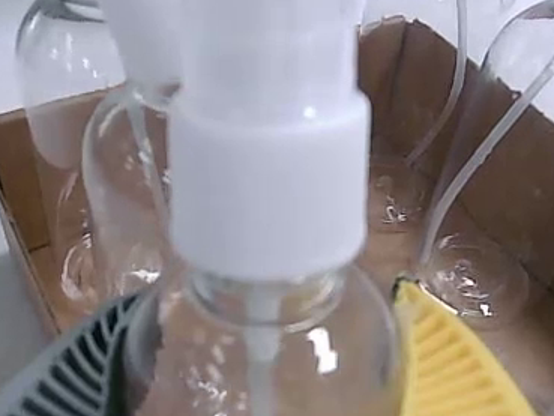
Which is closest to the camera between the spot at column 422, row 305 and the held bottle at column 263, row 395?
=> the held bottle at column 263, row 395
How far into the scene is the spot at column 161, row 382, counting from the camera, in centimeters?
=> approx. 9.7 cm
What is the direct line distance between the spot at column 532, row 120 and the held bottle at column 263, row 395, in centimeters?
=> approx. 13.4 cm
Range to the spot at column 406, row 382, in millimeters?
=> approx. 104 mm
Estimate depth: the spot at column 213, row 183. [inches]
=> approx. 3.3 in
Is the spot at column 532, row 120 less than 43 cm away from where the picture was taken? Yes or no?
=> yes
